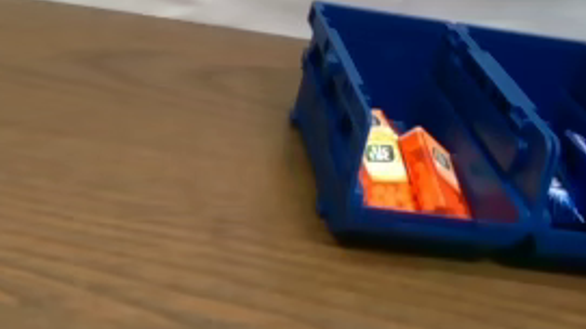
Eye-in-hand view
The distance between the camera and point (102, 176) comes out to 40 centimetres.
Between point (65, 154) and the orange wrapped candies seen at (414, 167), the distance is 20 centimetres.
Point (65, 154) sits 40 centimetres from the camera.
Taking depth into account, the tray seen at (327, 107) and point (154, 163) are 11 centimetres apart.
In terms of distance to the camera, between point (295, 317) and the orange wrapped candies seen at (414, 167) the larger belongs to the orange wrapped candies seen at (414, 167).
From where the picture was taken, the tray seen at (327, 107) is about 43 centimetres away.
Taking depth into account, point (102, 176) and point (295, 317) are 14 centimetres apart.
Point (50, 176) has a depth from the camera of 38 centimetres.
